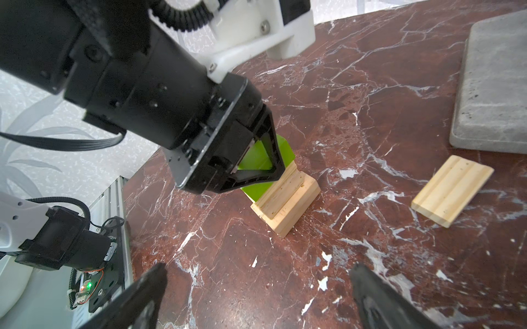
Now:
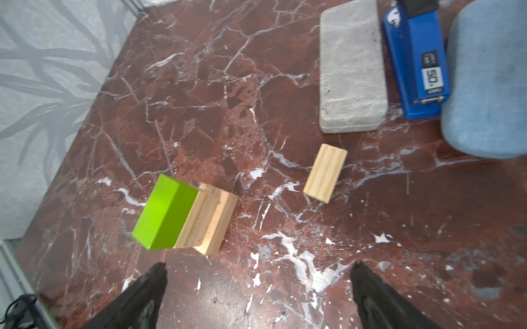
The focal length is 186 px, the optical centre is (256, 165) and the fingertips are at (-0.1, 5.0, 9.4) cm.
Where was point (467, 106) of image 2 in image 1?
out of view
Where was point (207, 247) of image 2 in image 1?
[277, 225]
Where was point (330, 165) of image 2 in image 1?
[462, 181]
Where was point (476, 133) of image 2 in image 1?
out of view
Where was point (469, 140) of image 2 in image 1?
out of view
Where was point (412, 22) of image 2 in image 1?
out of view
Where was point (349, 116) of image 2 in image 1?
[508, 124]
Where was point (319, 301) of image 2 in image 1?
out of view
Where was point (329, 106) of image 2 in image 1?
[475, 111]
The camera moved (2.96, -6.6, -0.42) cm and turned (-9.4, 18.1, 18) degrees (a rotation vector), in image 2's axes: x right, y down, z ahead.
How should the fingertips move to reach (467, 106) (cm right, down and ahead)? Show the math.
Match in image 1: out of view, so can't triangulate
Estimated depth ≈ 16.3 cm
Right of the camera ≈ 18.6 cm
Down from the camera ≈ -4.9 cm
Offset = (right, down, depth) - fingertips = (18.6, -4.9, 16.3) - (-0.1, 5.0, 9.4) = (18.7, -9.9, 6.9) cm
Between the fingers? no
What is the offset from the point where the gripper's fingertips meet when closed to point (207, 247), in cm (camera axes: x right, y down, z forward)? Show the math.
Match in image 1: (277, 225)
Lens distortion: small
With the camera's turn undone = (277, 225) rotated by (9.4, -18.1, -18) degrees = (231, 193)
Disparity in y = 193 - 247 = -54 px
Pixels from centre = 193 - 165 = 28 px
Depth = (focal length · move down - pixels from centre · move ahead) / disparity = (186 · (-6.6) - 28 · (-0.42)) / (-54) = (-1227.6 - (-11.76)) / (-54) = -1215.84 / (-54) = 22.5 cm
Right of the camera ≈ -6.0 cm
Down from the camera ≈ 9.4 cm
Offset = (right, down, depth) - fingertips = (-6.0, 9.4, 22.5) - (-0.1, 5.0, 9.4) = (-5.9, 4.4, 13.1) cm
Between the fingers? no
